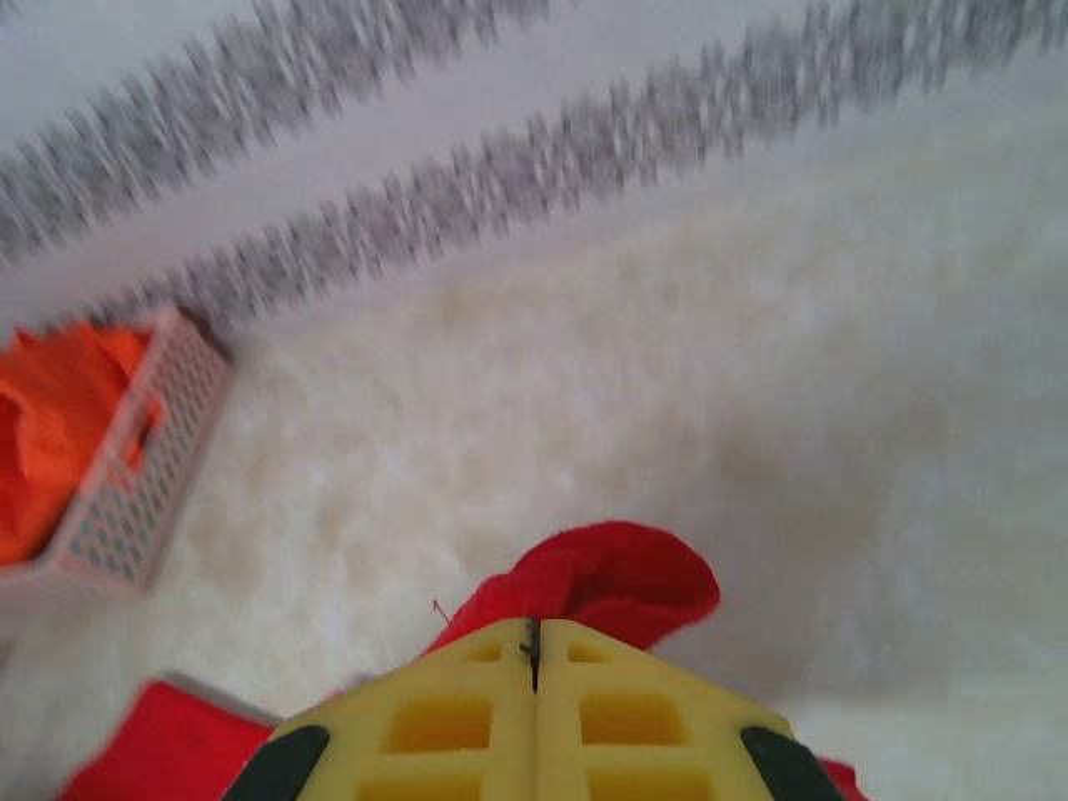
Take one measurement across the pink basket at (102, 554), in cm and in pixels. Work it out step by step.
Physical span ≈ 25.9 cm
Edge pixels: (50, 616), (213, 348)
Apparent span = √((213 − 50)² + (616 − 348)²) = 314 px
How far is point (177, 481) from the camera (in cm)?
55.1
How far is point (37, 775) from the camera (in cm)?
44.9
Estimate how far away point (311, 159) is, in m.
0.473
